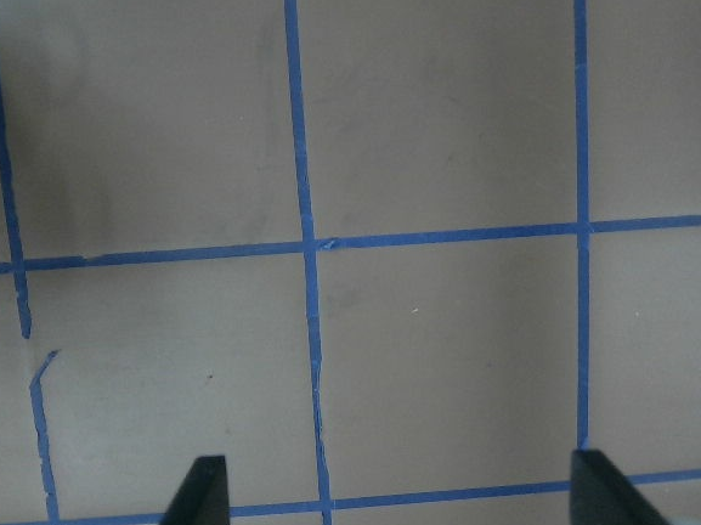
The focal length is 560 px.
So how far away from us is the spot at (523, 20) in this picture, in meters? 0.459
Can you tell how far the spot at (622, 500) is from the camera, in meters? 0.119
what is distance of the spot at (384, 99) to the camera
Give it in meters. 0.464
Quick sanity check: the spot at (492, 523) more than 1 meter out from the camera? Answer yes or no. No.
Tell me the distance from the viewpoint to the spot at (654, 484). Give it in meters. 0.521
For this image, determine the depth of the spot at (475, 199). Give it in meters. 0.478
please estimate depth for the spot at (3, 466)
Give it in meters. 0.498
